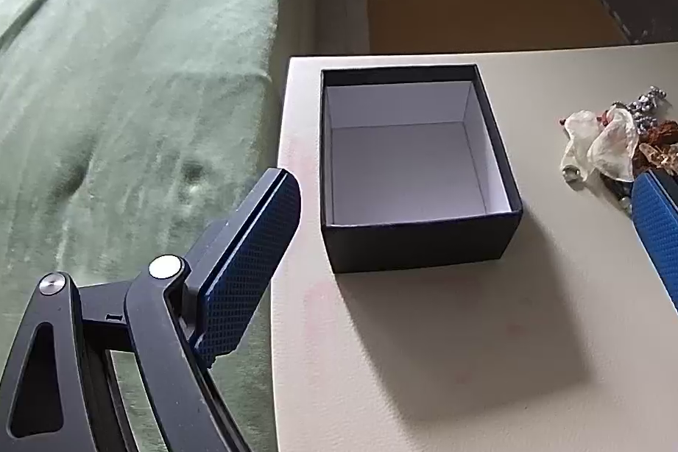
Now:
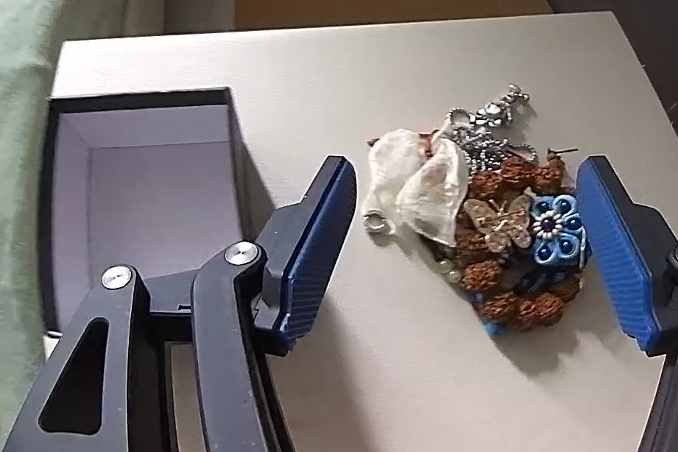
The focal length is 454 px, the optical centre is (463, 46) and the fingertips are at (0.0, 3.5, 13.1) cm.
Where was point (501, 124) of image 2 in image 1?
[650, 109]
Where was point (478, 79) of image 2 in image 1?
[618, 86]
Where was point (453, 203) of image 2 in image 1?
[630, 150]
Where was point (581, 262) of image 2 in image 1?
out of view
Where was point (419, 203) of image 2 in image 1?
[604, 154]
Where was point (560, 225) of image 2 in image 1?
out of view
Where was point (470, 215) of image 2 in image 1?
[644, 154]
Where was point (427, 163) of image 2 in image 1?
[606, 128]
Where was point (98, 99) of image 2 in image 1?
[362, 75]
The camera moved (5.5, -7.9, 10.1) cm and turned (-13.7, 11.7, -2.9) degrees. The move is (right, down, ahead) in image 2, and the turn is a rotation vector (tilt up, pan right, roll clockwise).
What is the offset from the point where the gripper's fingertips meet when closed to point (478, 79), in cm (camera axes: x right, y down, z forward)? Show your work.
In image 1: (618, 86)
Lens distortion: small
Without the rotation = (618, 86) rotated by (13.7, -11.7, 2.9) degrees = (521, -18)
Disparity in y = -18 − 79 = -97 px
Pixels from centre = -18 − 46 = -64 px
Depth = (focal length × move down − pixels from centre × move ahead) / disparity = (454 × (-7.9) − (-64) × 10.1) / (-97) = (-3586.6 − (-646.4)) / (-97) = -2940.2 / (-97) = 30.3 cm
Right of the camera = (x − centre x) × depth / focal length = (478 − 463) × 30.3 / 454 = 1.0 cm
Down from the camera = (y − centre y) × depth / focal length = (79 − 46) × 30.3 / 454 = 2.2 cm
From the fingertips = (right, down, depth) − fingertips = (1.0, 2.2, 30.3) − (0.0, 3.5, 13.1) = (1.0, -1.3, 17.2) cm
If I closed now, would that point be between the fingertips? no
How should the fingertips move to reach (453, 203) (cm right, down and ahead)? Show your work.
In image 1: (630, 150)
Lens distortion: small
Without the rotation = (630, 150) rotated by (13.7, -11.7, 2.9) degrees = (525, 42)
Disparity in y = 42 − 203 = -161 px
Pixels from centre = 42 − 46 = -4 px
Depth = (focal length × move down − pixels from centre × move ahead) / disparity = (454 × (-7.9) − (-4) × 10.1) / (-161) = (-3586.6 − (-40.4)) / (-161) = -3546.2 / (-161) = 22.0 cm
Right of the camera ≈ -0.5 cm
Down from the camera ≈ 8.0 cm
From the fingertips = (right, down, depth) − fingertips = (-0.5, 8.0, 22.0) − (0.0, 3.5, 13.1) = (-0.5, 4.5, 8.9) cm
If I closed now, would that point be between the fingertips? no
